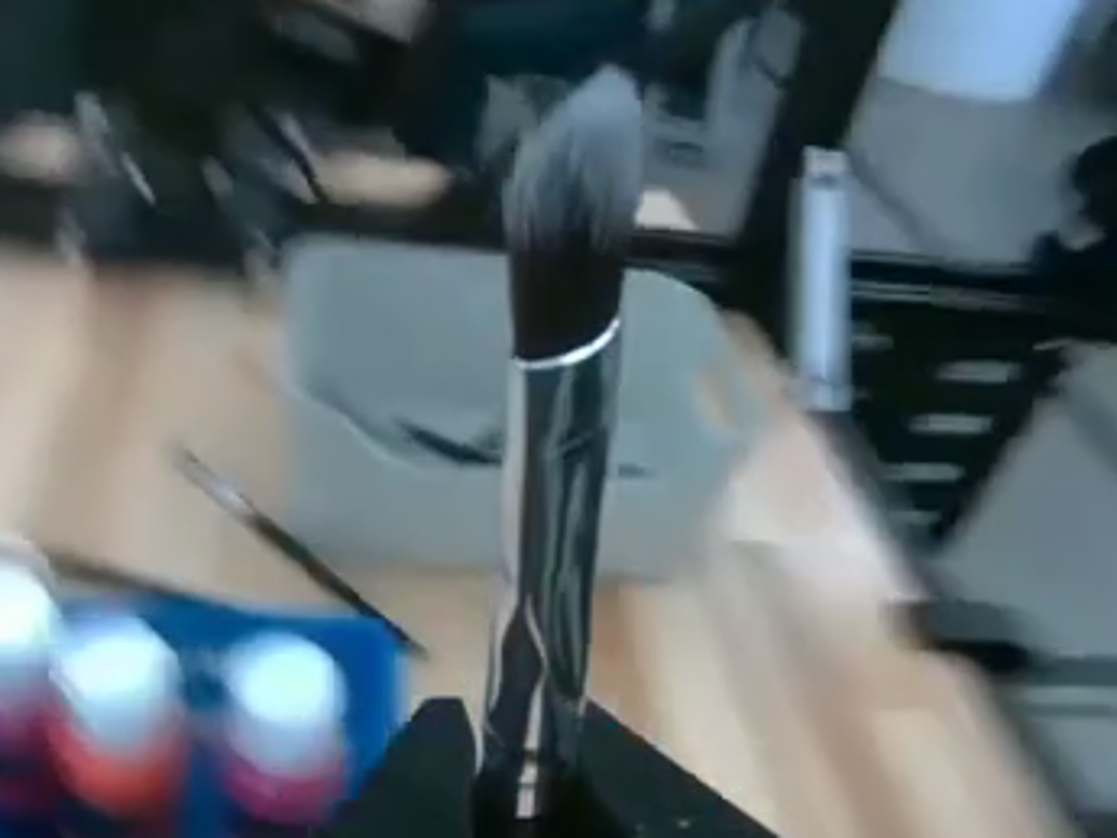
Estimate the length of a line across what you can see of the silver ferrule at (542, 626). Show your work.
Physical span ~ 3.9 cm
Opposite edges: (527, 817), (566, 353)
Span in pixels = sqrt((566 - 527)**2 + (817 - 353)**2) = 466 px
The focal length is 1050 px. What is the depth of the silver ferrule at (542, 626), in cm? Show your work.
Depth = focal length * physical span / span in pixels = 1050 * 3.9 / 466 = 8.8 cm
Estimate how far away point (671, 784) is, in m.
0.084
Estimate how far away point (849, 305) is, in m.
0.684
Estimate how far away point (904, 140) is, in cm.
366.5
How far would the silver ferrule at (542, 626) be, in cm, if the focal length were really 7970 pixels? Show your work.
Depth = focal length * physical span / span in pixels = 7970 * 3.9 / 466 = 66.7 cm
